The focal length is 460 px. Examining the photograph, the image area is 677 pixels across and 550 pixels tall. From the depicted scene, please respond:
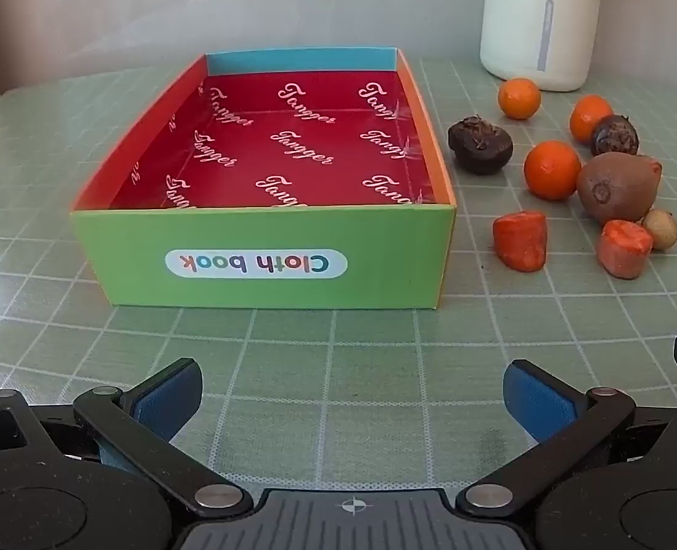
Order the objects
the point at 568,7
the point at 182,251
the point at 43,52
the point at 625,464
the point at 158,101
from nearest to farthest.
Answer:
the point at 625,464 → the point at 182,251 → the point at 158,101 → the point at 568,7 → the point at 43,52

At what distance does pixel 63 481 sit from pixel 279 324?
0.152 m

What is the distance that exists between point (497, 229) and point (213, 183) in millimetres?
185

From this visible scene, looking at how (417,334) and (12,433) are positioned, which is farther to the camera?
(417,334)

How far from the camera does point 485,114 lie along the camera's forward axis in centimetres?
38.6

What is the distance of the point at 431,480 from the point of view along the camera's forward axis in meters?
0.154

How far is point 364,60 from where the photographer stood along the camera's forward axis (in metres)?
0.348

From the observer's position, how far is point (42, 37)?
529mm

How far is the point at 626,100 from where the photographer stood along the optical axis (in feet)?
1.412

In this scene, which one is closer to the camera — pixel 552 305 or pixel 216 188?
pixel 552 305

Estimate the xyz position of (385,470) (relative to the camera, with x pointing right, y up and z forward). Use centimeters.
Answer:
(1.7, -7.2, 15.8)

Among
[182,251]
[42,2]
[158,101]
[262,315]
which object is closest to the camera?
[182,251]

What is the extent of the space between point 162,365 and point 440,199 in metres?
0.143

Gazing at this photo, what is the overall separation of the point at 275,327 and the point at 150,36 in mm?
536

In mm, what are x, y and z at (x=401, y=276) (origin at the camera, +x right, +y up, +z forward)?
(28, -1, 203)

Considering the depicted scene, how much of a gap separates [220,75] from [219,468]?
1.060 feet

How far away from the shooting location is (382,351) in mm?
199

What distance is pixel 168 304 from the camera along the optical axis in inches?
8.42

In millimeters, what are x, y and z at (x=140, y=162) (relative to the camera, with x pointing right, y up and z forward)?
(-122, 68, 259)

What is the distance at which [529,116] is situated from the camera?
372 millimetres

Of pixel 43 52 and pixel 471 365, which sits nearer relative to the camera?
pixel 471 365

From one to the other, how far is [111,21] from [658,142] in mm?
696

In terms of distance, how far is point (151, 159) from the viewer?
0.900 ft
